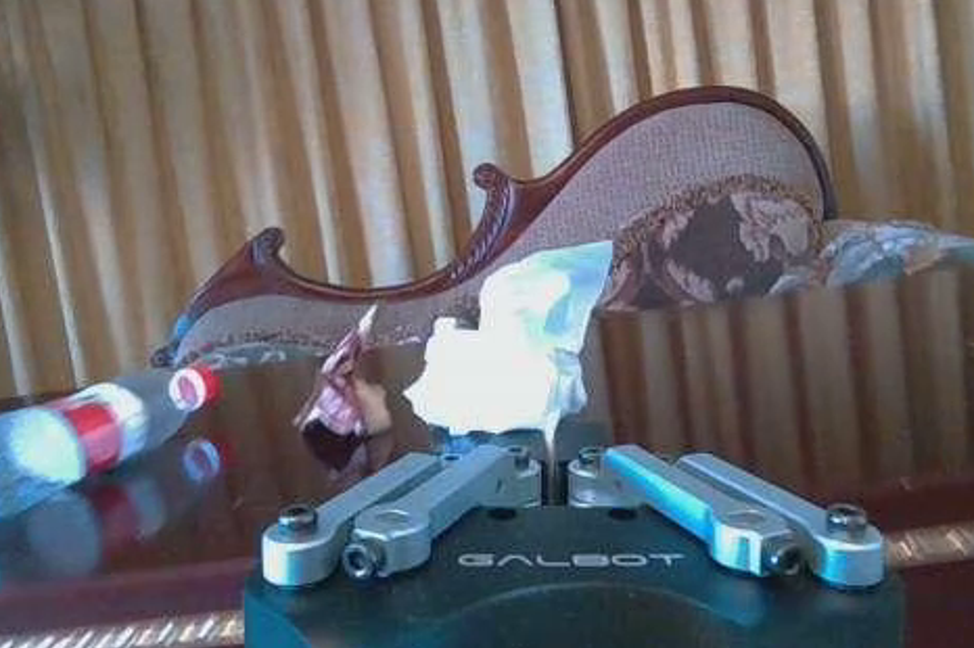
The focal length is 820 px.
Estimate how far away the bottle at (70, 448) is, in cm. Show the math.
True span ≈ 5.2 cm
Endpoints: (56, 400), (79, 479)
Span in pixels = √((79 - 56)² + (479 - 400)²) = 82 px
Distance = focal length × true span / span in pixels = 820 × 5.2 / 82 = 52.0 cm
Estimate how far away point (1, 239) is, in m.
2.574
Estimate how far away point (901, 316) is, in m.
0.663
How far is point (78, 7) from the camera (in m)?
2.501
